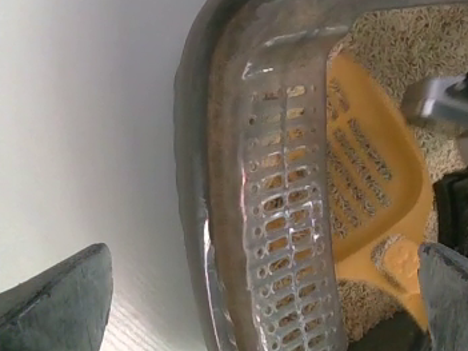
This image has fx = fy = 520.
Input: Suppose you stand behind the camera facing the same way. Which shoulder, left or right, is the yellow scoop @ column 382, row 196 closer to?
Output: right
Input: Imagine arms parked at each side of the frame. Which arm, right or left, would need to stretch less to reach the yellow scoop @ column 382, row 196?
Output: right
